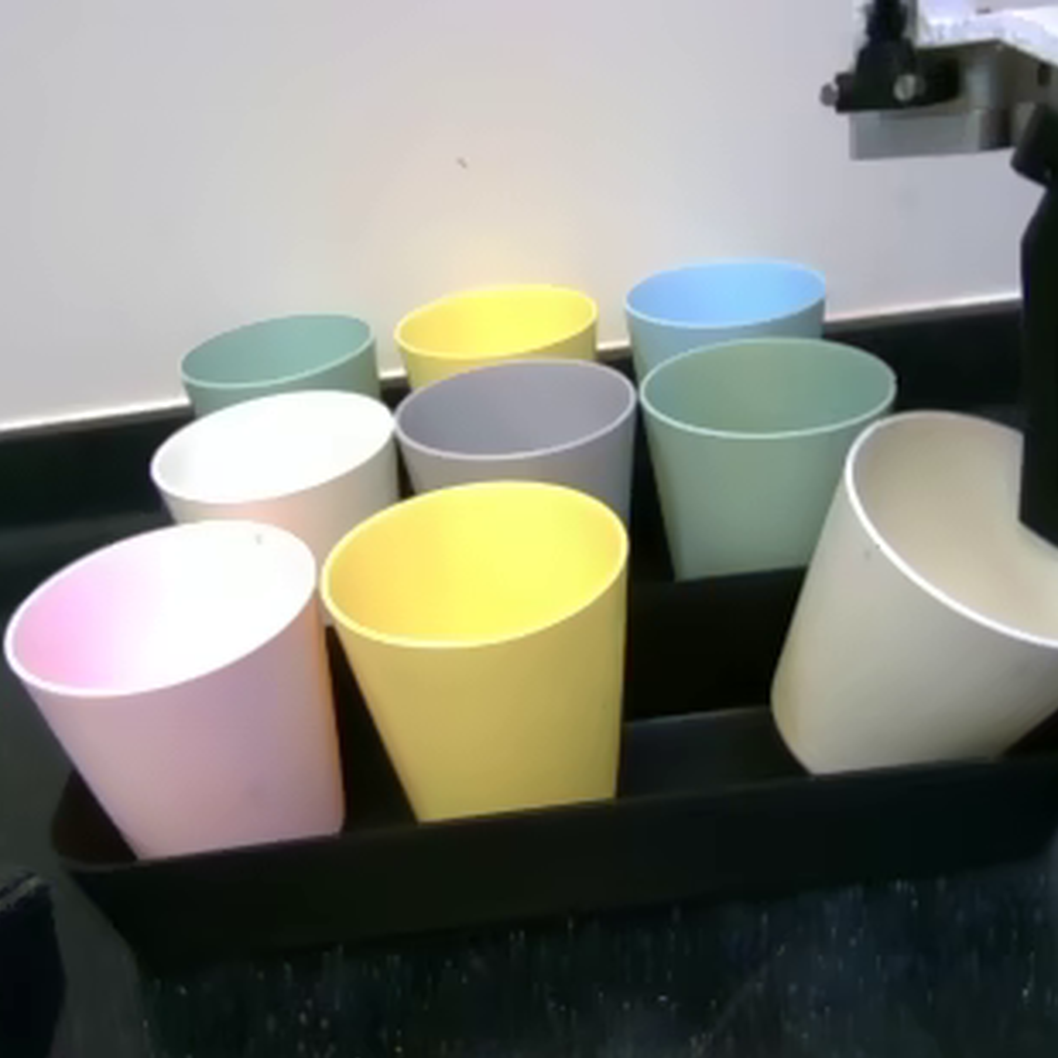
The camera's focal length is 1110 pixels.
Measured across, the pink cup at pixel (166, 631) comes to 6 cm.
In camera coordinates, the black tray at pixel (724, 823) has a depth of 26 cm.
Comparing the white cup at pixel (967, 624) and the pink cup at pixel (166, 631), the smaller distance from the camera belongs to the white cup.
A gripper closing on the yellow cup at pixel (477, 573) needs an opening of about 6 cm.
